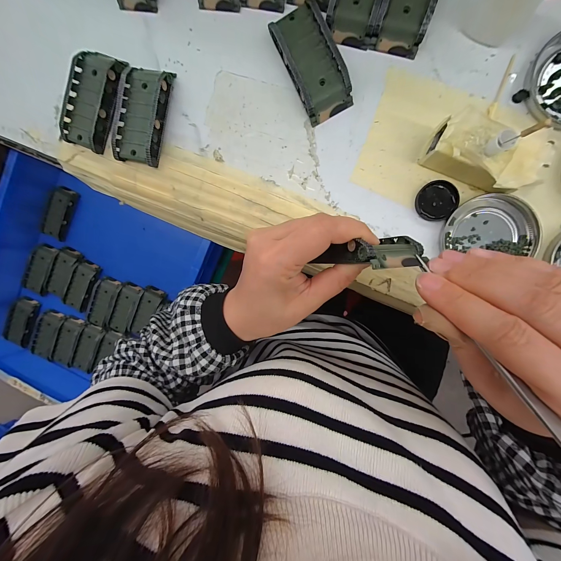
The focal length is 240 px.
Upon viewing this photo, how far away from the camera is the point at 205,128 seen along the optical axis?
0.251 meters

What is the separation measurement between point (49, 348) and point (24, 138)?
0.391 metres

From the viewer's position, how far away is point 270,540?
11.4 cm

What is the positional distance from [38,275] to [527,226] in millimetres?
735

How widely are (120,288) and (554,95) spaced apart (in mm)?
620

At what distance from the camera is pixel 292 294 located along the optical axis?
0.553 feet

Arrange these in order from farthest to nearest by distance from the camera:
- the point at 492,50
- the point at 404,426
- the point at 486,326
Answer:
the point at 492,50 → the point at 404,426 → the point at 486,326

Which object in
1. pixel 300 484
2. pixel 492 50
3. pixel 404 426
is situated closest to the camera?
pixel 300 484

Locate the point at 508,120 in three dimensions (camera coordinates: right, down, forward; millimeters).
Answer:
(202, -142, 214)

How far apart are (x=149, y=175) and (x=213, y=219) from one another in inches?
3.25

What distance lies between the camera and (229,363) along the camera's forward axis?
0.703 feet

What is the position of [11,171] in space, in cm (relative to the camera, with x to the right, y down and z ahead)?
(-44.0, -17.8, 39.5)

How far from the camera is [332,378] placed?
197 mm

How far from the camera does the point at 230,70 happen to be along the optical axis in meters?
0.242

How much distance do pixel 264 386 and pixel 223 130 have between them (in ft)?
0.811

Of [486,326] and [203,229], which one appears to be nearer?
[486,326]

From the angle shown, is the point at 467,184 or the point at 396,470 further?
the point at 467,184

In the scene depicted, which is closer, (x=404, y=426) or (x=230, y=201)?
(x=404, y=426)

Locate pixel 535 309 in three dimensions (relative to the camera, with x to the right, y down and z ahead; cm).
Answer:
(10.8, 1.2, 10.3)

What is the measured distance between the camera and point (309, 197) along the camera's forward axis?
24.5cm

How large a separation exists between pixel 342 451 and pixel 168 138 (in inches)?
12.62

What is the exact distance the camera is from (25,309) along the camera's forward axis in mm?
477

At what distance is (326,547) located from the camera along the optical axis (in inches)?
4.72
